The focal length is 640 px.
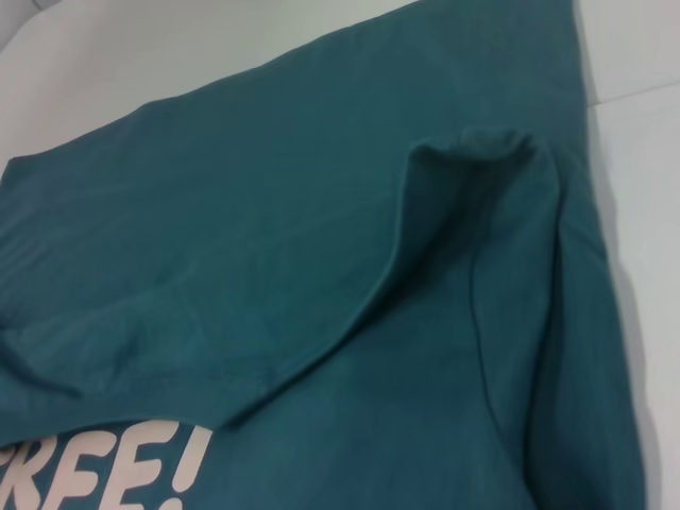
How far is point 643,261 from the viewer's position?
258 millimetres

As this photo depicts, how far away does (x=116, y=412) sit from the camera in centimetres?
34.4

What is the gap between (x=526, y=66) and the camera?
0.36 metres

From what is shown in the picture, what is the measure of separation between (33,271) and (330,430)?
32.4 cm

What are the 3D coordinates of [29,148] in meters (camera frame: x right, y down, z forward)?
(-0.330, -0.114, 0.677)

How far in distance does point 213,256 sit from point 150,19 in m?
0.48

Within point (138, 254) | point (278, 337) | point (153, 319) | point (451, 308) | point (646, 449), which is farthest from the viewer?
point (138, 254)

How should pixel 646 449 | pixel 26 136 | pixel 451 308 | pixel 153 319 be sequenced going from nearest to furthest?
pixel 646 449, pixel 451 308, pixel 153 319, pixel 26 136

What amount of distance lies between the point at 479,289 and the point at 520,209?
46 mm

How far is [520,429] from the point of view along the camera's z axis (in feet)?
0.77

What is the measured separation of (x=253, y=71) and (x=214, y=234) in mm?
187

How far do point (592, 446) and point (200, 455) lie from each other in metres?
0.17

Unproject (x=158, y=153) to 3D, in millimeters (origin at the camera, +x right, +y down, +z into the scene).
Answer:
(-151, -84, 521)

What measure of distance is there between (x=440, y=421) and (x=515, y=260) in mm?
79

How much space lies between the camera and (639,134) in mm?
300

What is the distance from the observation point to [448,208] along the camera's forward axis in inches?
11.94

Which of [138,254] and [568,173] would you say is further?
[138,254]

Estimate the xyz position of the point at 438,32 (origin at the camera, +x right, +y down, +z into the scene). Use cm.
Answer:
(6.2, -15.1, 43.3)

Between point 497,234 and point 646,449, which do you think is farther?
point 497,234

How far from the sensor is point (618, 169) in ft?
0.96

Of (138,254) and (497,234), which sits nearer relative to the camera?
(497,234)

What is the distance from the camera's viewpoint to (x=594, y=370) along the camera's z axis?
23.8 cm

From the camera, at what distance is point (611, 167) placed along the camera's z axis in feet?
0.97
